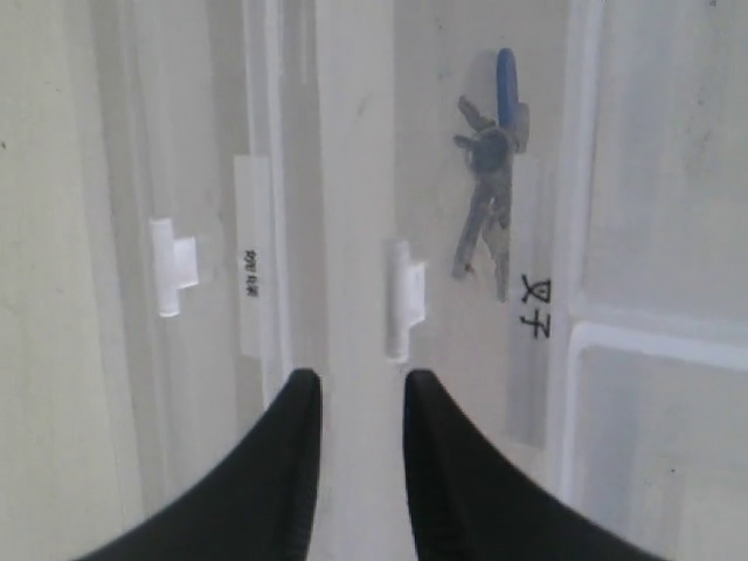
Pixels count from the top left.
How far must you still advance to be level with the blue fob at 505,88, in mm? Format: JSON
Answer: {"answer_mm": 47}
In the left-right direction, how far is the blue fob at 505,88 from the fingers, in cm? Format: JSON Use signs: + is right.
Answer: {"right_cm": 3}
